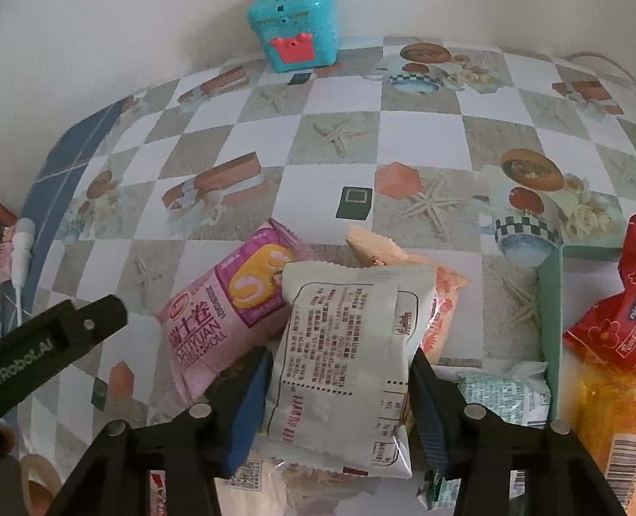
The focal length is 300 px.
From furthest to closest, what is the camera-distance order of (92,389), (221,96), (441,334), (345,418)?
(221,96)
(92,389)
(441,334)
(345,418)

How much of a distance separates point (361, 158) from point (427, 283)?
0.417 ft

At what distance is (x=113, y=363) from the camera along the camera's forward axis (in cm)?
18.4

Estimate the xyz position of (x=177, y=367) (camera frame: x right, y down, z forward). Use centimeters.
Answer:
(-7.7, 5.8, 14.4)

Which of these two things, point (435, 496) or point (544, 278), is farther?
point (544, 278)

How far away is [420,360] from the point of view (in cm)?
9.5

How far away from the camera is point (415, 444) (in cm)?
12.4

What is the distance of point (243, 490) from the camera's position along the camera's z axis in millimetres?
101

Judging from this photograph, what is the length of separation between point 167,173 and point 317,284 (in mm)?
214

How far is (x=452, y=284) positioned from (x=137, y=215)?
25.7 cm

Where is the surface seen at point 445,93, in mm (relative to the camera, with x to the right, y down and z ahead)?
(109, -147, 220)

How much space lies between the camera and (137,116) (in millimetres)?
332

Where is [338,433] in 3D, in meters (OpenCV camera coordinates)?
(0.006, 0.058, 0.088)

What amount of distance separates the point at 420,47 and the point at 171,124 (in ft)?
0.944

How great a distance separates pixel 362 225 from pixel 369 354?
0.329 feet

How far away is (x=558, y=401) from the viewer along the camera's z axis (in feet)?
0.299

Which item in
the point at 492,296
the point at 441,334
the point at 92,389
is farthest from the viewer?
the point at 92,389

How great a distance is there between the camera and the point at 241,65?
313 mm

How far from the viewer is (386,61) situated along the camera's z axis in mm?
257

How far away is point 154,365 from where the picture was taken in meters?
0.176

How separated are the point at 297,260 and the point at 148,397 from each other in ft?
0.465

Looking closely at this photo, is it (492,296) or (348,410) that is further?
(492,296)

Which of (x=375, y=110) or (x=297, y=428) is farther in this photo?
(x=375, y=110)
